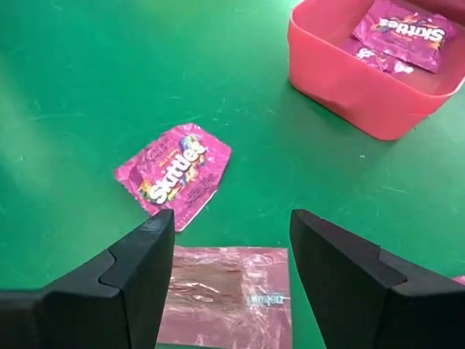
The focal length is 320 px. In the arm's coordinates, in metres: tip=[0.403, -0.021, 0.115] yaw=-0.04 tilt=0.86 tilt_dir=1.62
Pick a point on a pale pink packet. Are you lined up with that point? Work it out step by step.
Pale pink packet: pixel (228, 306)
Going straight down, the gripper lands at: (245, 284)
Gap right in the picture ≈ -0.011 m
Gap up in the picture ≈ -0.013 m
Picture right, in the arm's axes = (cos(yaw), sin(yaw)) = (cos(-0.04), sin(-0.04)) = (0.999, -0.040)
Picture up, in the arm's axes = (-sin(yaw), cos(yaw)) = (0.040, 0.999)
Move = gap right × picture right + gap up × picture up = -0.011 × (0.999, -0.040) + (-0.013) × (0.040, 0.999) = (-0.012, -0.013) m
Goal = tip + move = (0.403, -0.021) + (-0.012, -0.013) = (0.391, -0.034) m
Length of the move = √((-0.012)² + (-0.013)²) = 0.018 m
Lined up (within 0.02 m)? 0.018 < 0.02, so yes
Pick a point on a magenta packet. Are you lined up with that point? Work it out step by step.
Magenta packet: pixel (171, 174)
Going straight down, the gripper lands at: (245, 284)
Gap right in the picture ≈ -0.052 m
Gap up in the picture ≈ 0.080 m
Picture right, in the arm's axes = (cos(yaw), sin(yaw)) = (cos(-0.04), sin(-0.04)) = (0.999, -0.040)
Picture up, in the arm's axes = (-sin(yaw), cos(yaw)) = (0.040, 0.999)
Move = gap right × picture right + gap up × picture up = -0.052 × (0.999, -0.040) + 0.080 × (0.040, 0.999) = (-0.049, 0.082) m
Goal = tip + move = (0.403, -0.021) + (-0.049, 0.082) = (0.354, 0.061) m
Length of the move = √((-0.049)² + 0.082²) = 0.096 m
Lined up (within 0.02 m)? 0.096 ≥ 0.02, so no
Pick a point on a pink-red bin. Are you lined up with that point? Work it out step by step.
Pink-red bin: pixel (383, 102)
Going straight down, the gripper lands at: (245, 284)
Gap right in the picture ≈ 0.102 m
Gap up in the picture ≈ 0.115 m
Picture right, in the arm's axes = (cos(yaw), sin(yaw)) = (cos(-0.04), sin(-0.04)) = (0.999, -0.040)
Picture up, in the arm's axes = (-sin(yaw), cos(yaw)) = (0.040, 0.999)
Move = gap right × picture right + gap up × picture up = 0.102 × (0.999, -0.040) + 0.115 × (0.040, 0.999) = (0.106, 0.111) m
Goal = tip + move = (0.403, -0.021) + (0.106, 0.111) = (0.509, 0.090) m
Length of the move = √(0.106² + 0.111²) = 0.153 m
Lined up (within 0.02 m)? 0.153 ≥ 0.02, so no
